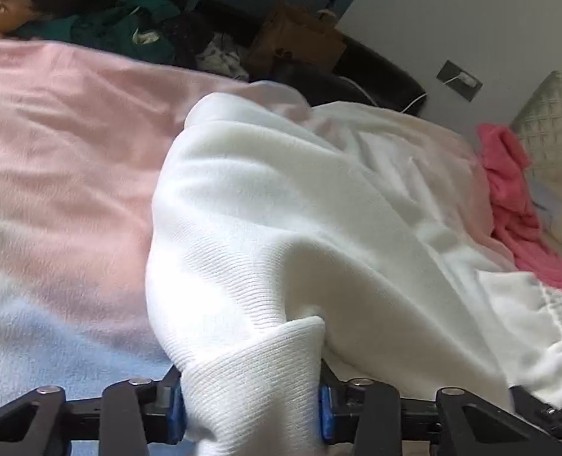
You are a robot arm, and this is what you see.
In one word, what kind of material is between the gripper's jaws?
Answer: Fabric
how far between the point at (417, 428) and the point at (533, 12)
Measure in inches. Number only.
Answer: 59.9
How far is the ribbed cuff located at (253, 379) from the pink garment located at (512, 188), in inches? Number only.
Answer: 28.4
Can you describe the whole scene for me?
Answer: A gripper with black jaws is close to a piece of white fabric, which lies on a bedspread in soft pink, white and blue. A bright pink cloth is bunched up on the right, and a pale wall with an outlet or switch plate is in the background. Some dark items and a cardboard box can be seen past the far edge of the bed.
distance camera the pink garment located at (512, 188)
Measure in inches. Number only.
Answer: 26.5
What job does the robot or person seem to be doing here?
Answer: It seems to be handling laundry, perhaps folding or picking up a white garment on a bed.
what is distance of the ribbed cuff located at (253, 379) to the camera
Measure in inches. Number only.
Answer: 3.9
